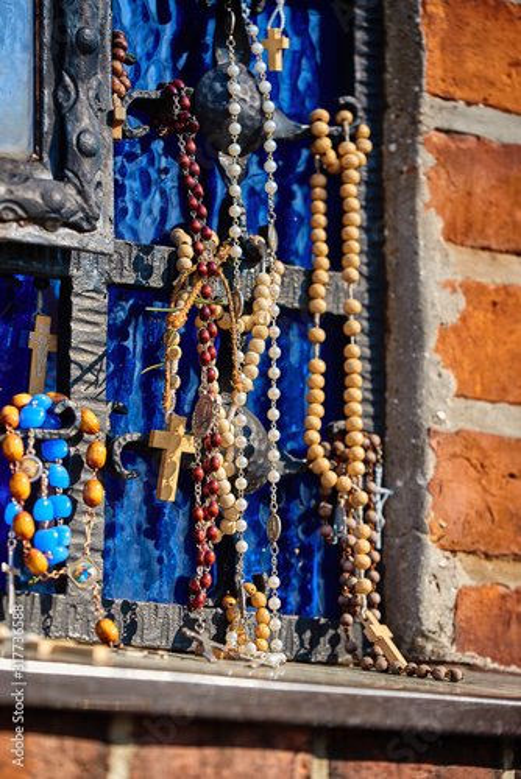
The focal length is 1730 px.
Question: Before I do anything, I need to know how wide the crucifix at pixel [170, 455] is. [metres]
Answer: Around 0.021 m across.

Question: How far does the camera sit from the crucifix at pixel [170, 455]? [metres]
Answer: 0.854 m or so.

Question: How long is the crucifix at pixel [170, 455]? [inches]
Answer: Best guess, 1.6 in.

